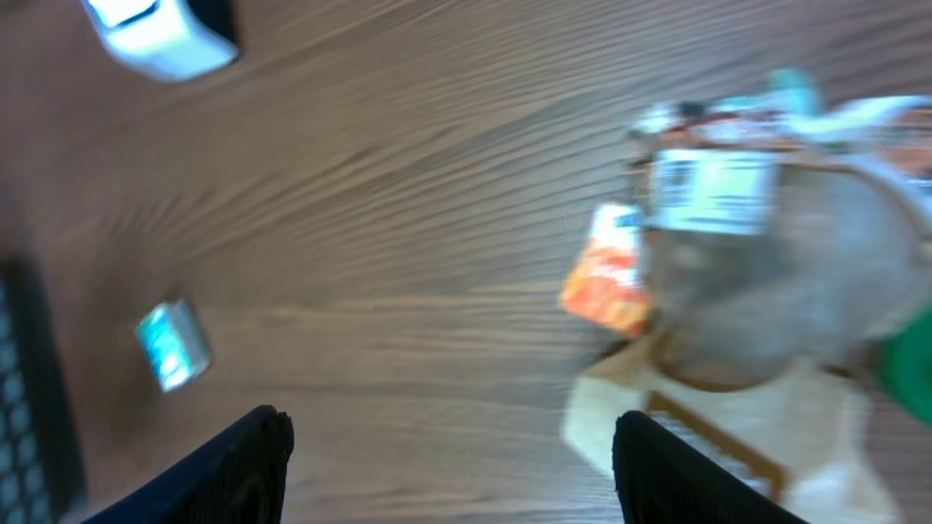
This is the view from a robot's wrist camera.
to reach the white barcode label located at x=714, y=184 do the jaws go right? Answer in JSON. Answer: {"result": true}
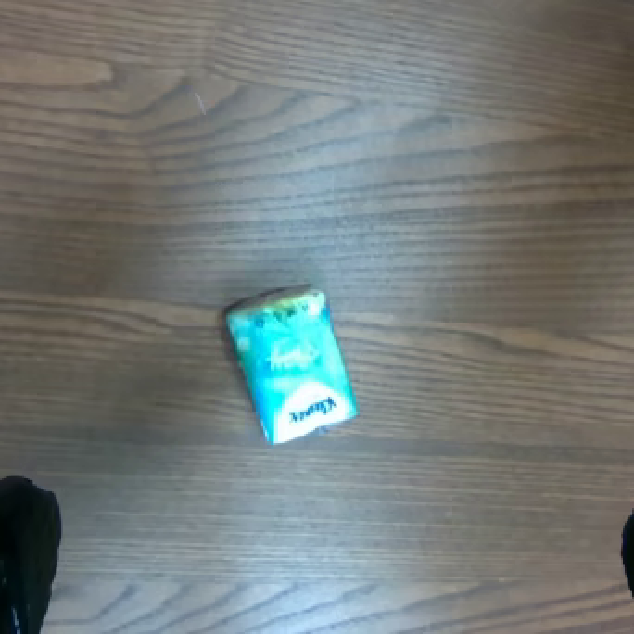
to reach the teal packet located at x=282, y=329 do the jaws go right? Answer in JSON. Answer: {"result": false}
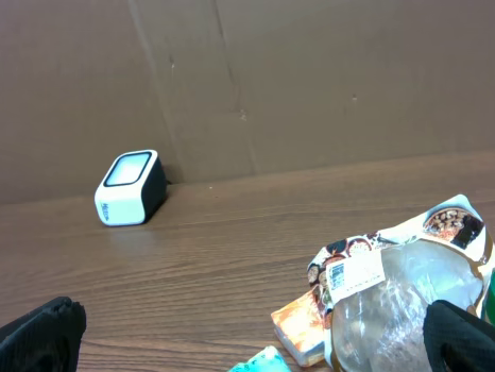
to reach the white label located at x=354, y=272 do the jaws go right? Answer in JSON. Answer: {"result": true}
